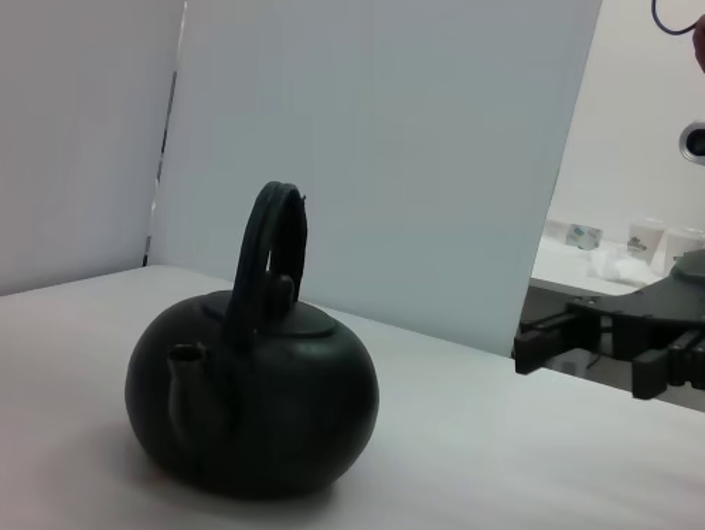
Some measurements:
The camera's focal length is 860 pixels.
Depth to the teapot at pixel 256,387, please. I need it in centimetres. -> 40.2 centimetres, roughly.
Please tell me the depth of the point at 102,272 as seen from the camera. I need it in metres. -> Depth: 0.846 metres.
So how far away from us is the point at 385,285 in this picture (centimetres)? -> Estimated at 86.6 centimetres.
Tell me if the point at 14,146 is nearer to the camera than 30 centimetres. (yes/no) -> no
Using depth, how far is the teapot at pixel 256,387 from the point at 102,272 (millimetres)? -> It comes to 489 millimetres.
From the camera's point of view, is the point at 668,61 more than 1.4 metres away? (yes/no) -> yes
